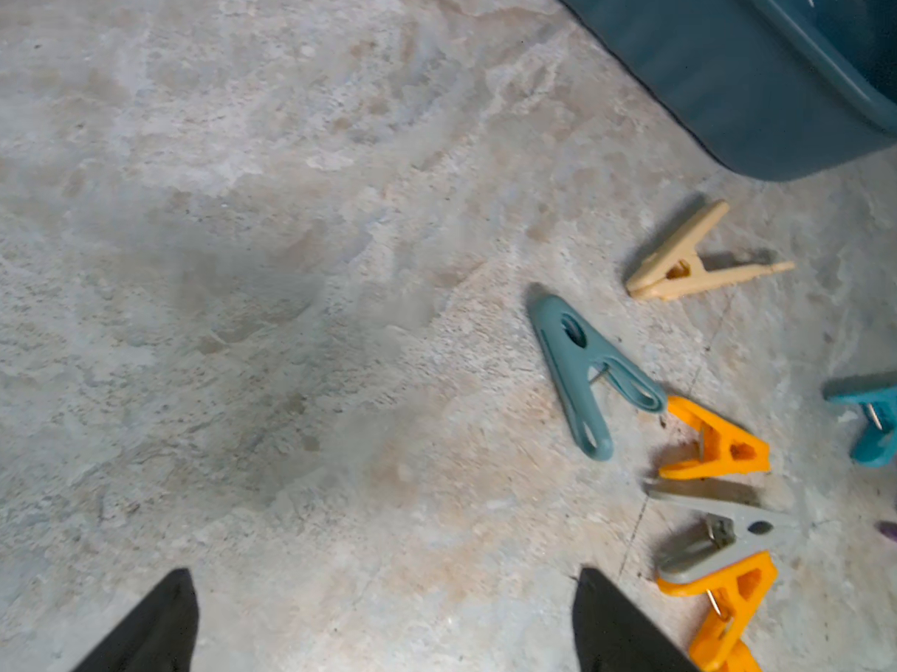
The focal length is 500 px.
Q1. If the orange pin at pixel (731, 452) slid straight toward the gripper, which way would it move across this image, right or left?
[A] right
[B] left
A1. [B]

Q2. If you had to nudge the orange pin into the gripper's reach, which direction, right or left, in the camera frame would you nudge it?
[A] left
[B] right
A2. [A]

